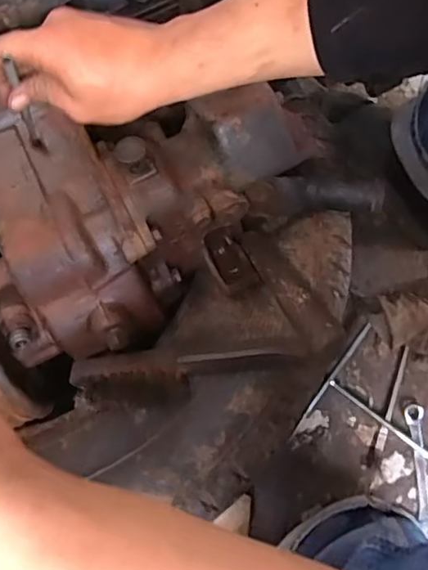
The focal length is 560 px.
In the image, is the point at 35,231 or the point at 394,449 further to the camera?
the point at 394,449

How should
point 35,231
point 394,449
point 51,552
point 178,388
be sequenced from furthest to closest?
point 394,449
point 178,388
point 35,231
point 51,552

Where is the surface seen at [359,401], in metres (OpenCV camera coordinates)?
(0.185, 0.147, 0.744)

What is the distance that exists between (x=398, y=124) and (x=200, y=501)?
517 mm

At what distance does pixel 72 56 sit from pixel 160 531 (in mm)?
302

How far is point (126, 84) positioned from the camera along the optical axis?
14.62 inches

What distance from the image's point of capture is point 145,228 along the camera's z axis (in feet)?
1.646

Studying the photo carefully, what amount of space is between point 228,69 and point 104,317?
266 mm

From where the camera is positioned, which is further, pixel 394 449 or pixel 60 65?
pixel 394 449

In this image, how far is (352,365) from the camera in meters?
0.760

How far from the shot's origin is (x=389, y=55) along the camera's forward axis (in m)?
0.335

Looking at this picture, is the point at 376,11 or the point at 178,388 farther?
the point at 178,388

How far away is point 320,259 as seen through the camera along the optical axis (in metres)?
0.606

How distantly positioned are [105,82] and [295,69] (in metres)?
0.130

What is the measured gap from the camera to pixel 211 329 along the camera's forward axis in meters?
0.589

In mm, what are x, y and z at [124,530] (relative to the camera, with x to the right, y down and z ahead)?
(-27, 73, 175)

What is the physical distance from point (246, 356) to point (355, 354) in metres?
0.260

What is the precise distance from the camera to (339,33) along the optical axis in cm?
32.1

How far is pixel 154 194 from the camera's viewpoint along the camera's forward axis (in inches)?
19.83

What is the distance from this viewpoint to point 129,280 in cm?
53.2

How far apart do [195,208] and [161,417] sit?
0.208 metres

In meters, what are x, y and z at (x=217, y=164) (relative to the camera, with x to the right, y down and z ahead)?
(0.002, -0.113, 0.508)

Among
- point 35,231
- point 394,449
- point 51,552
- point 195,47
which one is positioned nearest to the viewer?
point 51,552
